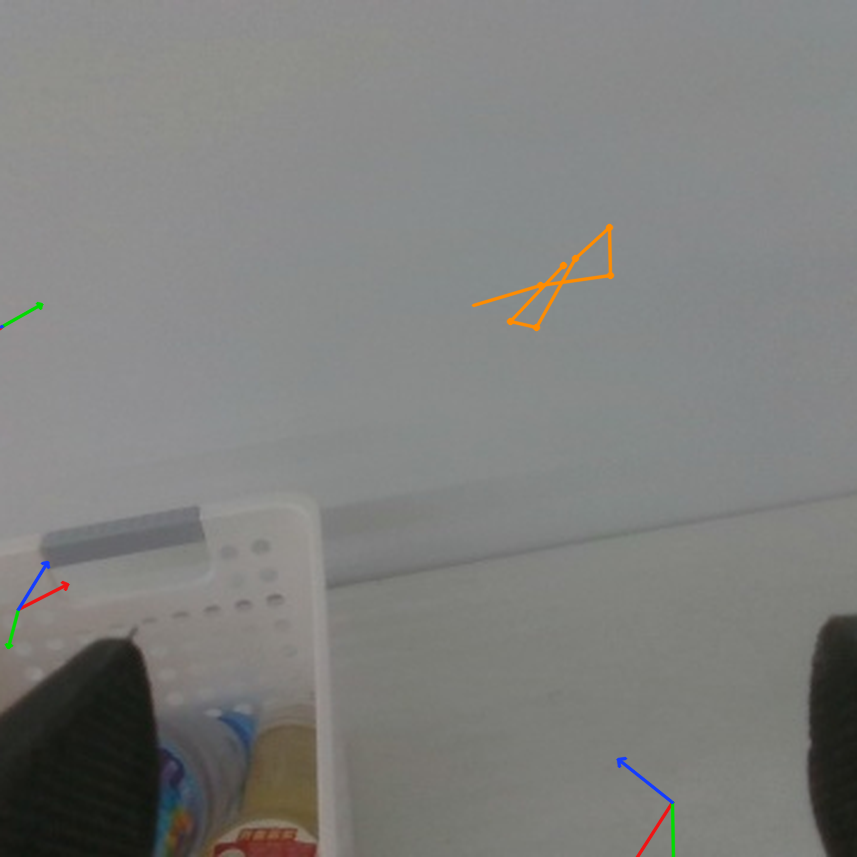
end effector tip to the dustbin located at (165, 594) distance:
42.8 cm.
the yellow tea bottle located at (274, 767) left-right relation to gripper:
Left.
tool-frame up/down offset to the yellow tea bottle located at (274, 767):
26.8 cm down.
